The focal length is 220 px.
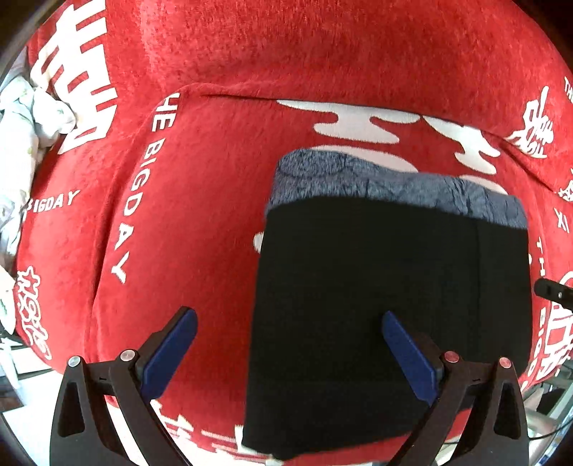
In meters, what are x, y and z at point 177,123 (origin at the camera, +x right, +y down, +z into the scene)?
(-0.153, -0.167, 0.245)

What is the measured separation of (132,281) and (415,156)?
1.138 feet

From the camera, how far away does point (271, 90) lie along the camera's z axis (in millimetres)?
228

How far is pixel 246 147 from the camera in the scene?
0.725ft

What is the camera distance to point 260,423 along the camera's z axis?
0.329 feet

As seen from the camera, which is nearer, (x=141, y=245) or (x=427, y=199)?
(x=427, y=199)

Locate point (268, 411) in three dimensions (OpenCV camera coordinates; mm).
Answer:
(-11, 97, 101)

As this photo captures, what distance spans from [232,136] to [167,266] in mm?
159

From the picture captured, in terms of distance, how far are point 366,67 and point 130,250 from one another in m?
0.337

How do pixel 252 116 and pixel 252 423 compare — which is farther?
pixel 252 116

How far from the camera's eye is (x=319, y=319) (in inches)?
4.21

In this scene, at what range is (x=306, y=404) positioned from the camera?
0.098 metres

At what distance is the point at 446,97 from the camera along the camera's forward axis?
17.5cm

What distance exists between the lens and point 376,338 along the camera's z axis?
0.103 meters

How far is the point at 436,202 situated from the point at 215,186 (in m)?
0.194

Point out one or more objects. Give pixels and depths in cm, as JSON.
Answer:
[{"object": "red sofa cover", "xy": [201, 215], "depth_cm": 20.2}, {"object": "pants", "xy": [387, 294], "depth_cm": 10.8}]

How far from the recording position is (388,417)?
90 millimetres
